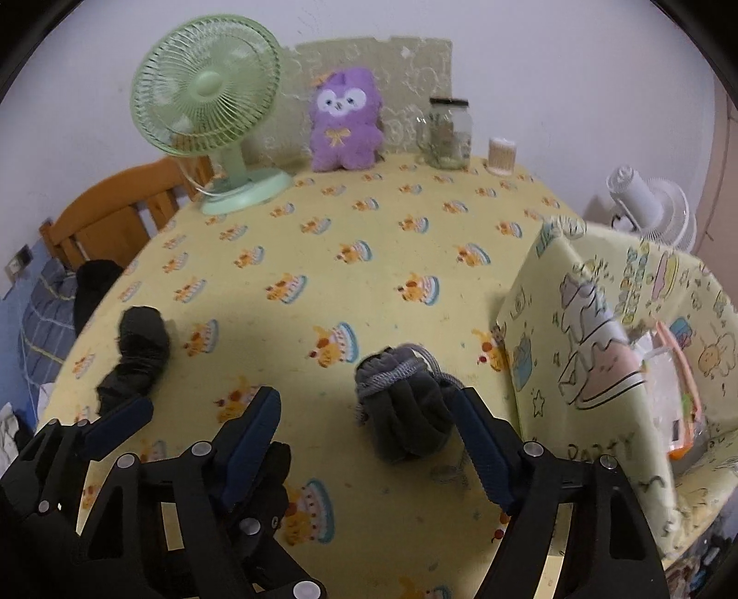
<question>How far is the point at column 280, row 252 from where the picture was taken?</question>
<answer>11.6 inches or so.</answer>
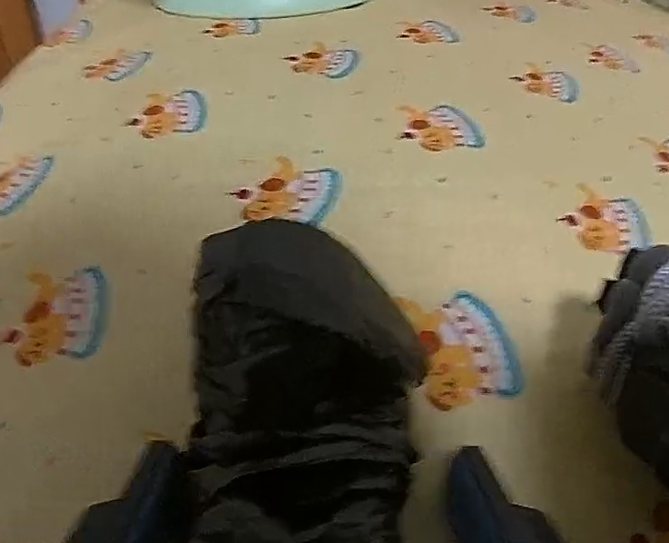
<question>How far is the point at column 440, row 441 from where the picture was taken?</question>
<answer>5.2 inches or so.</answer>
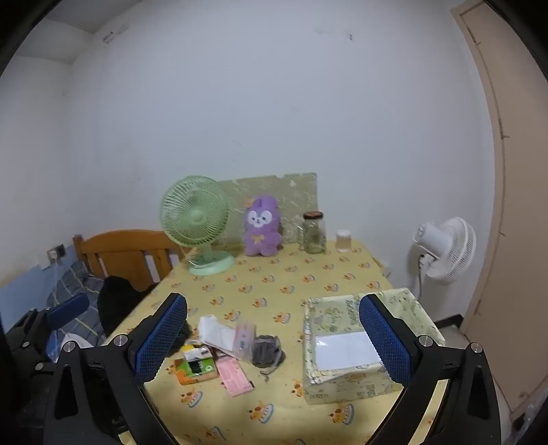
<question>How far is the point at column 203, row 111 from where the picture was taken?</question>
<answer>28.7 inches or so.</answer>
